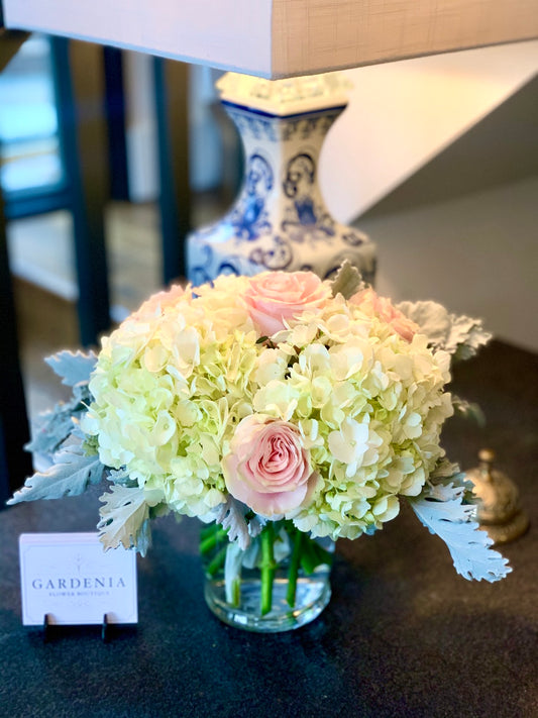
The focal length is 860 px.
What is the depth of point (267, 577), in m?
0.97
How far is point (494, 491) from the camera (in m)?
1.13
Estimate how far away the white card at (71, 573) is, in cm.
92.6
